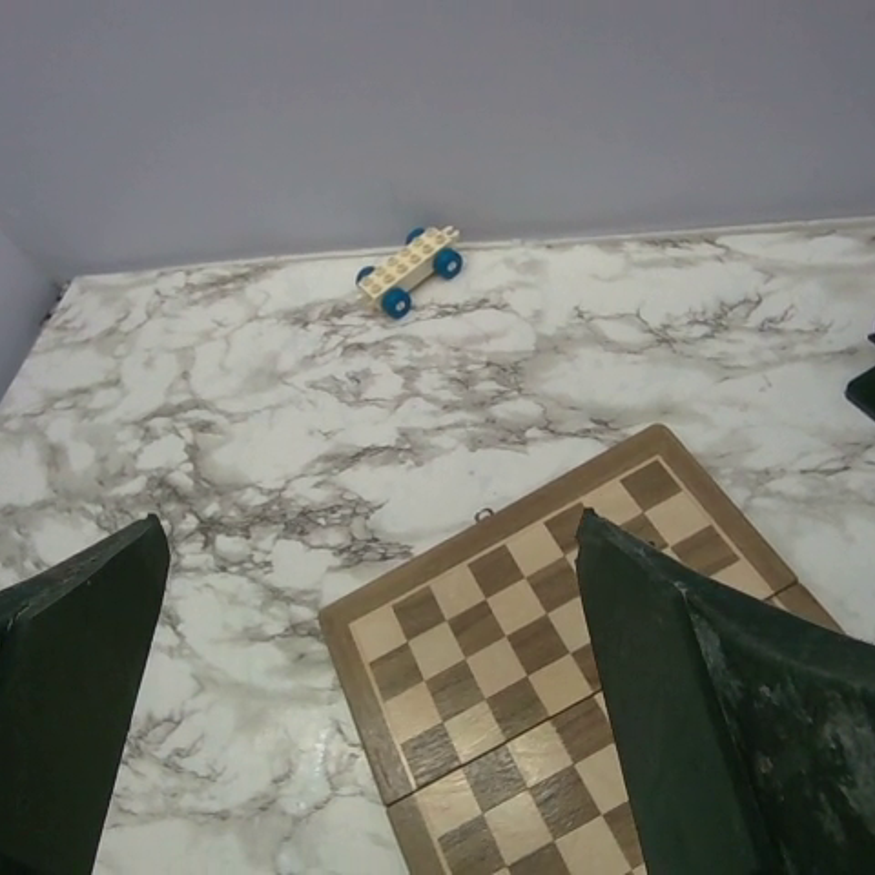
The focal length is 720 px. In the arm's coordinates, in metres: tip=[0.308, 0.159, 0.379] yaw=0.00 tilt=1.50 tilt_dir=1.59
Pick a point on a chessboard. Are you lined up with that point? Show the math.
Chessboard: at (460, 651)
Where the gripper would land if it went straight down: (570, 803)
Error right in the image: about -0.058 m
Error up in the image: about 0.096 m
Image right, in the arm's axes = (cos(yaw), sin(yaw)) = (cos(0.00), sin(0.00)) = (1.000, 0.000)
Image up, in the arm's axes = (-sin(yaw), cos(yaw)) = (0.000, 1.000)
Move = error right * image right + error up * image up = -0.058 * (1.000, 0.000) + 0.096 * (0.000, 1.000) = (-0.058, 0.096) m
Goal = tip + move = (0.308, 0.159) + (-0.058, 0.096) = (0.250, 0.255) m
Distance to move = sqrt((-0.058)^2 + 0.096^2) = 0.112 m
Lined up (within 0.02 m)? 0.112 >= 0.02, so no
